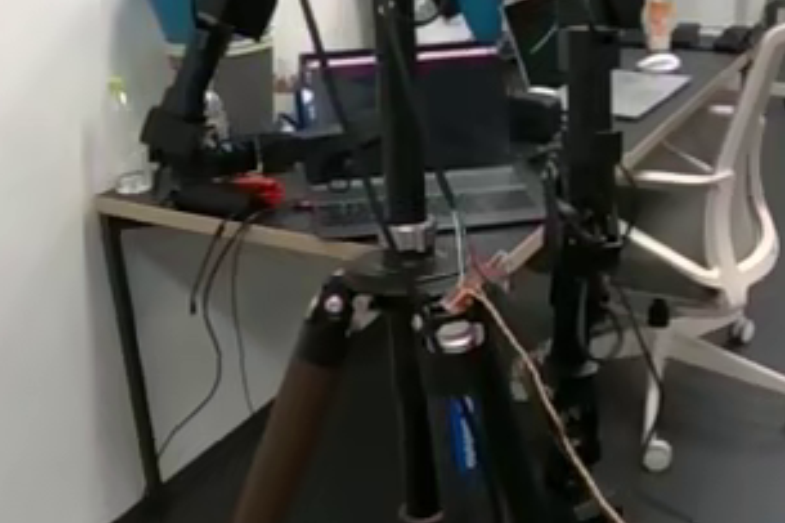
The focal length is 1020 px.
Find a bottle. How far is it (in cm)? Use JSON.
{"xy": [132, 176], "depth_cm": 185.2}
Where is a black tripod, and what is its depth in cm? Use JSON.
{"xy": [461, 439], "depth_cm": 75.4}
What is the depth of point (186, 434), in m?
2.146
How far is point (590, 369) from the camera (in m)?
0.756
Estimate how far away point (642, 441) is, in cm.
222.2
